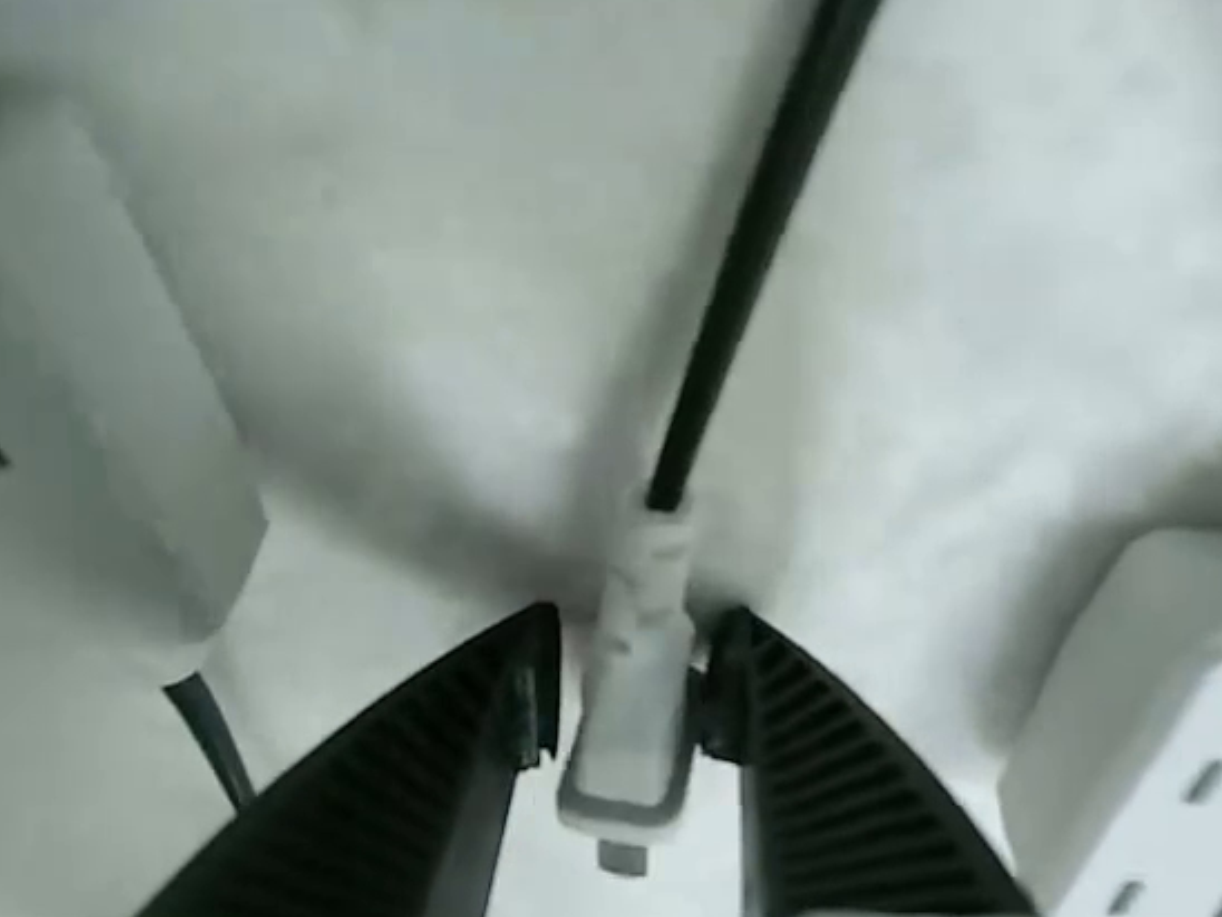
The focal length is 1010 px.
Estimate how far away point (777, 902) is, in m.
0.082
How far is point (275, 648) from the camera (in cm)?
13.3
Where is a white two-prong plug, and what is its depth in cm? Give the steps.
Location: (629, 766)
Edge pixels: (584, 674), (687, 697)
Size in the image = √((687 − 584)² + (697 − 674)²) = 106 px
Physical size ≈ 1.2 cm
Distance from the camera = focal length × physical size / size in the image = 1010 × 1.2 / 106 = 11.4 cm
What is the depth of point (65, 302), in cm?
7.7
